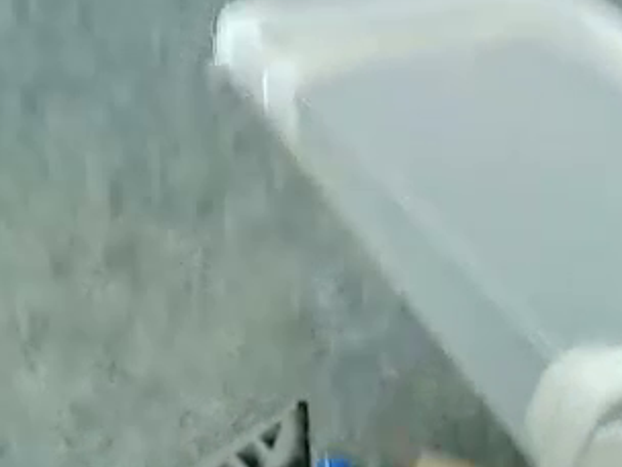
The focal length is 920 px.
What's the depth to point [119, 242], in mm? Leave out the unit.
327
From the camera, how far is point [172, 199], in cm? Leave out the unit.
33.7
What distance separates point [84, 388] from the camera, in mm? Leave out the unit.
291
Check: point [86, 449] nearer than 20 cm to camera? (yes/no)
no
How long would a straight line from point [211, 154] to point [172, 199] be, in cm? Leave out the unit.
2.4
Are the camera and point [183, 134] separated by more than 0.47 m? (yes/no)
no
